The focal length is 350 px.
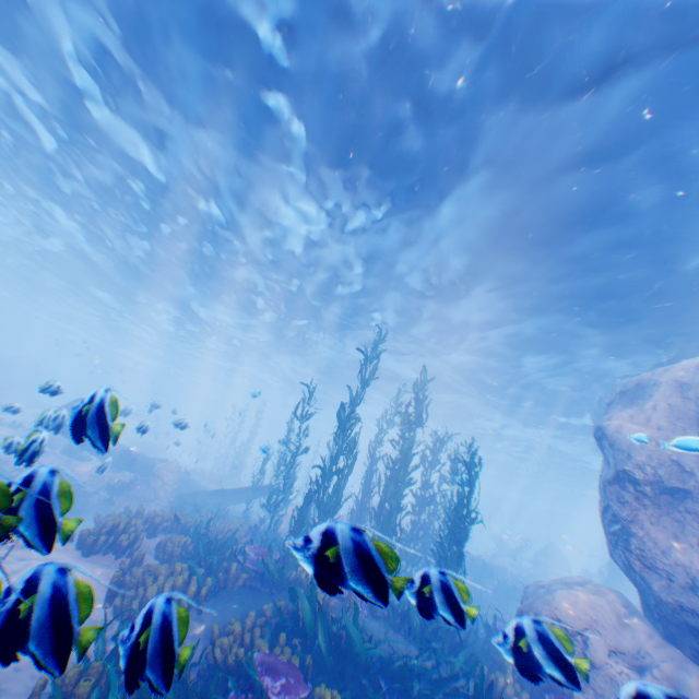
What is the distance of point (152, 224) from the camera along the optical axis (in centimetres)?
1839

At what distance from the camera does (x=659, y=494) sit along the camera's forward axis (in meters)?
8.18

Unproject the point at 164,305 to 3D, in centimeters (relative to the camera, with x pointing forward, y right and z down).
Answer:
(2986, -1582, -378)

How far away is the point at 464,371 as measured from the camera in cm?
2281

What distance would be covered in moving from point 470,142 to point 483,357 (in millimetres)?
13203

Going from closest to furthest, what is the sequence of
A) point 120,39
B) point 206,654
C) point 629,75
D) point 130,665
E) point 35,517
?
1. point 130,665
2. point 35,517
3. point 206,654
4. point 629,75
5. point 120,39

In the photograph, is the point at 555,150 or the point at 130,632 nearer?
the point at 130,632

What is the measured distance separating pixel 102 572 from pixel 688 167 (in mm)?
16360

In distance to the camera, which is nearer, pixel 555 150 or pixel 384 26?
pixel 384 26

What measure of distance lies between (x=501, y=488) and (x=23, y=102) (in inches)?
2908

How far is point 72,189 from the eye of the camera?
58.3 feet

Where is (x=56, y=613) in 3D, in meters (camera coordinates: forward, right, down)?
(1.90, -1.59, 1.43)

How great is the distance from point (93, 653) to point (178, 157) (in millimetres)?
14665

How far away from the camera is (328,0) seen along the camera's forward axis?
7.58 meters

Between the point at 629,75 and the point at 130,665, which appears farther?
the point at 629,75

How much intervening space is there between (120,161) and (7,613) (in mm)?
17512

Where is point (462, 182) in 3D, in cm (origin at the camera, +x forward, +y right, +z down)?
(1052, 340, -502)

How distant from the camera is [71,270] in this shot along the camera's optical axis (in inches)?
1151

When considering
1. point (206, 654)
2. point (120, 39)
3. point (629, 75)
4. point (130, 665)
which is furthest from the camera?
point (120, 39)

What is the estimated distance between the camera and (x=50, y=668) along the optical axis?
1819 mm

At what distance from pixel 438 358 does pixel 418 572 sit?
67.9ft

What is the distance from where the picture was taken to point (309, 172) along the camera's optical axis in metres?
12.0

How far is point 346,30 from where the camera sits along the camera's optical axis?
7.96 m
